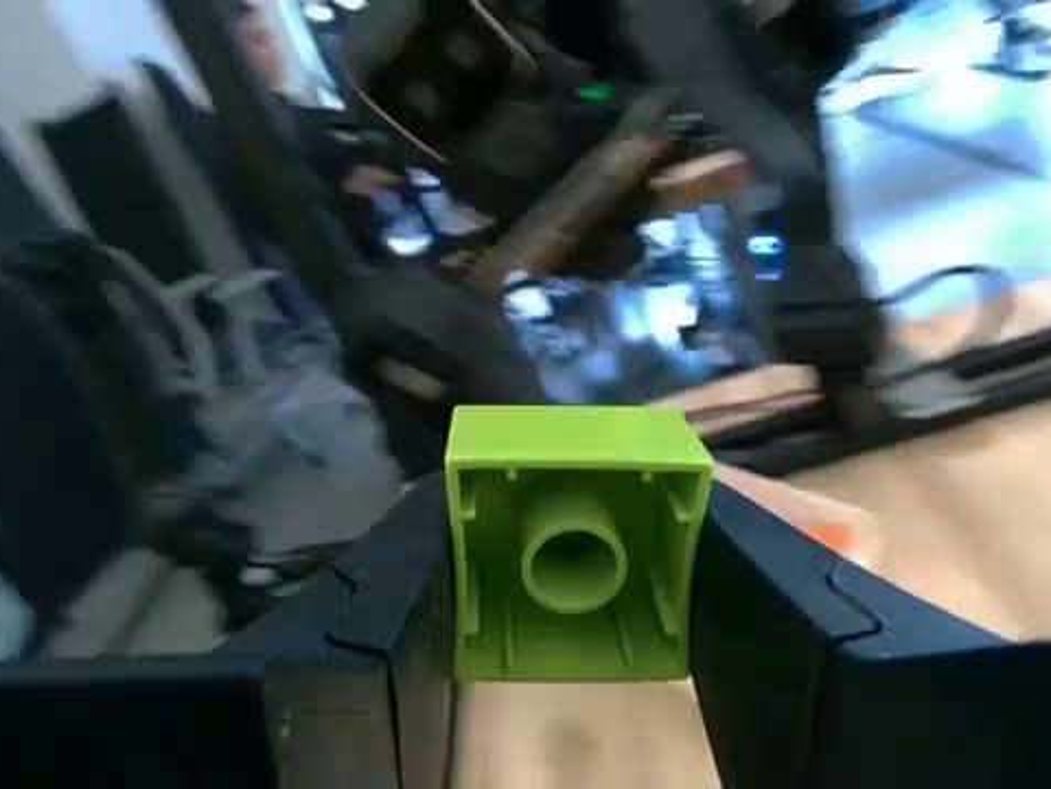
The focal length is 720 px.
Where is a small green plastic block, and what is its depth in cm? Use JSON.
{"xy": [576, 481], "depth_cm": 8.9}
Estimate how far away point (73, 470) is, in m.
2.692
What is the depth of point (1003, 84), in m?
3.725
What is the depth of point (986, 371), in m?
0.610
